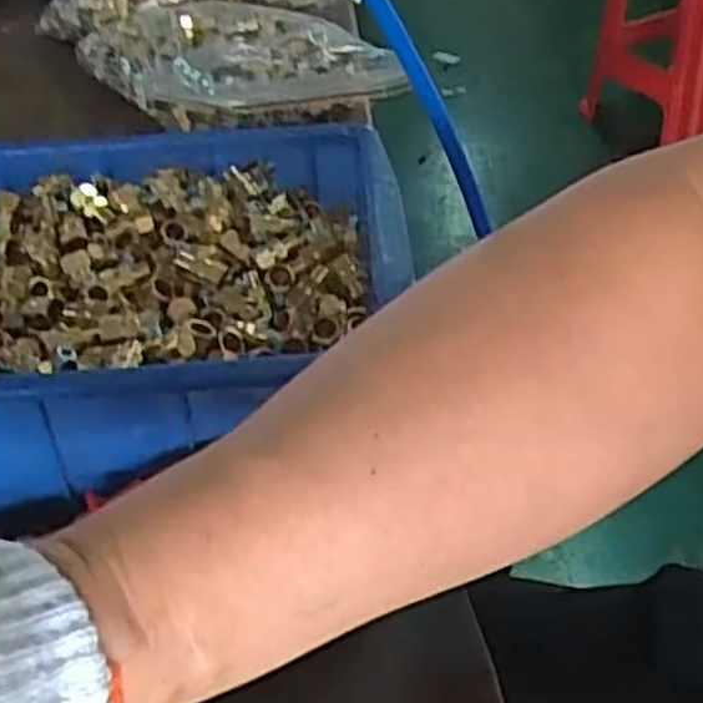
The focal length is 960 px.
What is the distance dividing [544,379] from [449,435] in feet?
0.105

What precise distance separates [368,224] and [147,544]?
259 mm

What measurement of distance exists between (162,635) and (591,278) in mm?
151

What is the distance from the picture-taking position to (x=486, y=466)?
25.8cm

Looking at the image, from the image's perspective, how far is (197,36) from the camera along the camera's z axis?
0.687 metres

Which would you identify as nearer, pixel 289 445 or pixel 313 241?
pixel 289 445

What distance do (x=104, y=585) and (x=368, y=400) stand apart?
0.081 m

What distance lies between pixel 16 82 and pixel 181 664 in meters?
0.661

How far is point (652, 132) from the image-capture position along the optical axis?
87.97 inches

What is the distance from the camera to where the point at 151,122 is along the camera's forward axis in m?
0.662

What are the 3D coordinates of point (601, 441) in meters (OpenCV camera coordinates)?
(0.072, 0.026, 0.272)

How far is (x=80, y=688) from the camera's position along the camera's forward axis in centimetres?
20.1

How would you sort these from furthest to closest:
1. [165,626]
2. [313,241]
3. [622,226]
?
1. [313,241]
2. [622,226]
3. [165,626]

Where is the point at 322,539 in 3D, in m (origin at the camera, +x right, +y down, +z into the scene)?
(-0.007, 0.046, 0.238)

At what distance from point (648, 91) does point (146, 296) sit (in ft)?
6.438

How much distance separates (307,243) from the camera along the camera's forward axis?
44.5 cm

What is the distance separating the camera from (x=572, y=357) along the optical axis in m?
0.265

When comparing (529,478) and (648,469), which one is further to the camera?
(648,469)

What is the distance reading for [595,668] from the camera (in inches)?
17.70

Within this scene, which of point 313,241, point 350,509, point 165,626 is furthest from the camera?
point 313,241

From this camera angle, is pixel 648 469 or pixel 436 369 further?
pixel 648 469

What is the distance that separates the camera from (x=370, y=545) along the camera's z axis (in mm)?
244

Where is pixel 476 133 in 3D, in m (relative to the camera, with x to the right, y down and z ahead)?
(0.279, -0.484, 2.105)
